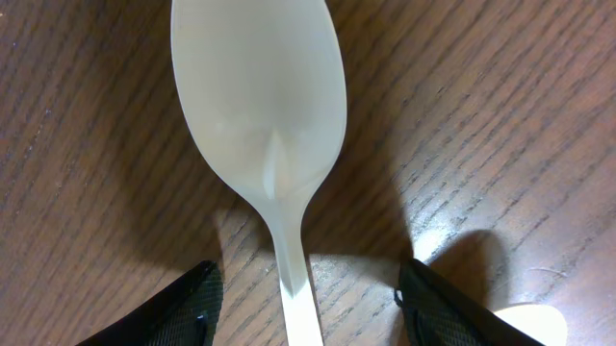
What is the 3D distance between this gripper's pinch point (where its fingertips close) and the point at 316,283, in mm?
4

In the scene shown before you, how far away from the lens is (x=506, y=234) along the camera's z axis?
89 millimetres

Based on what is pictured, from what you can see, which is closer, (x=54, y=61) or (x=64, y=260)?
(x=54, y=61)

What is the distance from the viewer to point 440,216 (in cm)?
8.9

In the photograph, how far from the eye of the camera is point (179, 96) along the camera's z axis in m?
0.079

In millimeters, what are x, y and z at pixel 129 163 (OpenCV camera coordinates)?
(-49, -2, 87)

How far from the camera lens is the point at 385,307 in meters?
0.099

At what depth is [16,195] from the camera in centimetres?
9.2

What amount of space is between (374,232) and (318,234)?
0.65 inches

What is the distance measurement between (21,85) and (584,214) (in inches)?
6.15

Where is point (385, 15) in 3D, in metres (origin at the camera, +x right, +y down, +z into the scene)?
(0.019, -0.036, 0.073)

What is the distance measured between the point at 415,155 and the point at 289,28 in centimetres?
4.5

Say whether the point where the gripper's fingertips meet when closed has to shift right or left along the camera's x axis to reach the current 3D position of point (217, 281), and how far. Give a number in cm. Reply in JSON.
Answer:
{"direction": "left", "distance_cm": 2.6}

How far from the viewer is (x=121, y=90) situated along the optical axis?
80 millimetres

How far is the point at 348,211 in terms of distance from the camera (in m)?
0.089

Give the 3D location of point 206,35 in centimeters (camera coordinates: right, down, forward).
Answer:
(-2.3, -3.2, 7.3)

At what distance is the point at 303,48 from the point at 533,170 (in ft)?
0.225

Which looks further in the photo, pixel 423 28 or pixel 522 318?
pixel 522 318

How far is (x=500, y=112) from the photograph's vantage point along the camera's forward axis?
7.8 cm

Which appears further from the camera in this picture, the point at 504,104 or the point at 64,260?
the point at 64,260

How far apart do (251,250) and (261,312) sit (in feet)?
0.079

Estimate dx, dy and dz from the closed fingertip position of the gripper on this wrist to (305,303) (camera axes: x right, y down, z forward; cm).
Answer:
(0.0, 0.7, 0.5)

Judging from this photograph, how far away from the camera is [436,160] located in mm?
83

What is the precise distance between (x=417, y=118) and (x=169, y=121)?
6.5cm

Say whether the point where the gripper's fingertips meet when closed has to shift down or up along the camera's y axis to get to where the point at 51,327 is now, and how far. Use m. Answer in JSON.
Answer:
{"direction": "down", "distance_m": 0.020}
